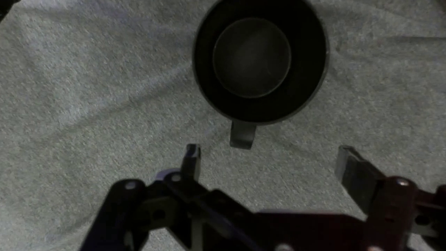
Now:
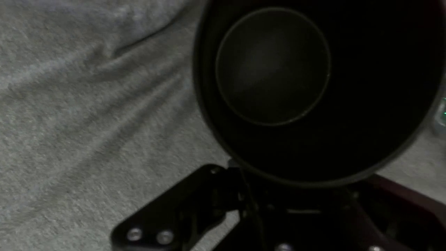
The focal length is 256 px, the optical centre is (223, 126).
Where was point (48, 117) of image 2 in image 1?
[155, 122]
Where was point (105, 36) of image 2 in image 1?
hidden
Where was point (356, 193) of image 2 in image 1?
on the gripper
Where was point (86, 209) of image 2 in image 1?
hidden
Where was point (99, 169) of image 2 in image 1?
hidden
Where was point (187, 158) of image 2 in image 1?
[266, 158]
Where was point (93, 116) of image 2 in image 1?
[189, 121]
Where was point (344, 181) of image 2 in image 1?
on the gripper
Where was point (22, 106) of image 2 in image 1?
[136, 113]
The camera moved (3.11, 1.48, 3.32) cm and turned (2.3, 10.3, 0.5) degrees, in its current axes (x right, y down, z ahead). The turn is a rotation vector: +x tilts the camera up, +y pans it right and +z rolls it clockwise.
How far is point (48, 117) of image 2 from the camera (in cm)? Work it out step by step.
Match in image 1: (155, 122)
Lens distortion: small
Corrected for the turn = (155, 122) rotated by (-2.3, -10.3, -0.5) degrees = (103, 133)
Shift in x = 103 - 48 = 55 px
Pixels from centre = 103 - 223 = -120 px
Depth = (focal length * move right - pixels from centre * move ahead) / shift = (256 * 3.11 - (-120) * 3.32) / 55 = (796.16 - (-398.4)) / 55 = 1194.56 / 55 = 21.7 cm
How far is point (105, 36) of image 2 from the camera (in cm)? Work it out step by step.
Match in image 1: hidden, so can't triangulate
Depth by eye: about 21.3 cm
